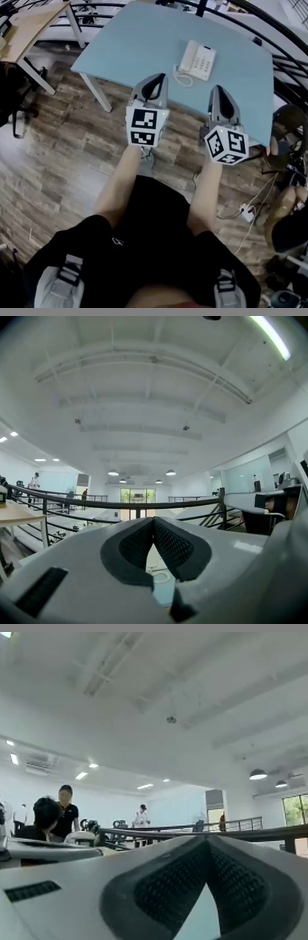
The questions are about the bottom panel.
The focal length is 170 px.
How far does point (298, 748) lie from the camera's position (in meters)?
4.26

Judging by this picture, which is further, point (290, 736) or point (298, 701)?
point (290, 736)

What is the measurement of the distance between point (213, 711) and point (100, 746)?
109.59 inches

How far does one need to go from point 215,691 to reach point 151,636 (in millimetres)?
1860

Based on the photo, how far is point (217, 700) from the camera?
134.99 inches

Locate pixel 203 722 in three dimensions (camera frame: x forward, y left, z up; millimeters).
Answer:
(4270, -1339, 1766)

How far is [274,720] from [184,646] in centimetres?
326.2

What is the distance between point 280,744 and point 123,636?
540.1cm

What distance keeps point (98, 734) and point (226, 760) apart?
4394 millimetres

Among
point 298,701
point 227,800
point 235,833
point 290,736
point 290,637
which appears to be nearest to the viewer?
point 235,833

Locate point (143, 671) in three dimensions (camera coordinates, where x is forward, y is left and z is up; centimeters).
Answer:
(273.2, 31.8, 209.6)

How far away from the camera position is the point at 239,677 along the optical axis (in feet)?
8.56

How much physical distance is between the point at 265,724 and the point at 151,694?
328.9 cm

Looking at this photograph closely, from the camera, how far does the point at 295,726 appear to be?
3.45m

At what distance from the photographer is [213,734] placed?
484.9 centimetres

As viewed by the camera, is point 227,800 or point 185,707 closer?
point 185,707

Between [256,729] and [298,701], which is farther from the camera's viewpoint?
[256,729]

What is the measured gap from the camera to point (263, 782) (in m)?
6.43

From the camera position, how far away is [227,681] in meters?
2.79

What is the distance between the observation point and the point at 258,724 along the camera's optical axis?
153.65 inches

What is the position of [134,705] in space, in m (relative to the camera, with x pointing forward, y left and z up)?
(3.773, 0.537, 1.879)

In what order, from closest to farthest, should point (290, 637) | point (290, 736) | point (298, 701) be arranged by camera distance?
point (290, 637)
point (298, 701)
point (290, 736)

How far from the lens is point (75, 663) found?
248.4cm
